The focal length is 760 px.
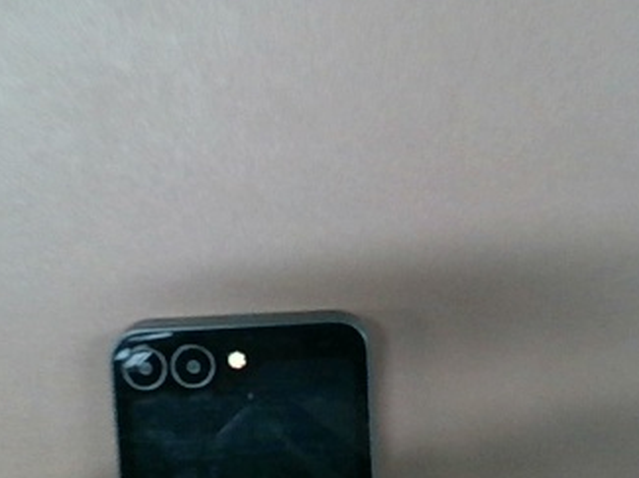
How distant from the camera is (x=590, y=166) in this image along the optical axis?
22.2 centimetres

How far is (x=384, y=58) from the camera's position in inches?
8.59

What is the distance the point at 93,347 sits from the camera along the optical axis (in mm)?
220

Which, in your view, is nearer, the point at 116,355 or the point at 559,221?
the point at 116,355

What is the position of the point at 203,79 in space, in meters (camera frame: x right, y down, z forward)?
(-0.033, -0.045, 0.217)

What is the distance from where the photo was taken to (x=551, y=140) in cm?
22.1

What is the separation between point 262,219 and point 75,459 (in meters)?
0.091

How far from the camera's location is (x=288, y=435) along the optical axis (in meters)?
0.207

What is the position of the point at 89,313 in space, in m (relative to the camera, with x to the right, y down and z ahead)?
(-0.067, 0.022, 0.219)

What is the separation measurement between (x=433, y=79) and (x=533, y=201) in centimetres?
4.6

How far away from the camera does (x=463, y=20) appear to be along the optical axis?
21.8 cm

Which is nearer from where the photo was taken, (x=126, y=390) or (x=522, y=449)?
(x=126, y=390)

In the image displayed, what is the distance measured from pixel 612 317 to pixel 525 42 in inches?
3.30

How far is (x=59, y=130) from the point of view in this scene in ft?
0.708

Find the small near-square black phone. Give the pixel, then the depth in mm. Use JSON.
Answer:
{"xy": [244, 461], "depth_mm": 207}

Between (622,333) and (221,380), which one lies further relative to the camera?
(622,333)

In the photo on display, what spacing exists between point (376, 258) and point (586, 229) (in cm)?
6.2

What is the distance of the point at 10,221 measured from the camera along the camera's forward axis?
8.54 inches
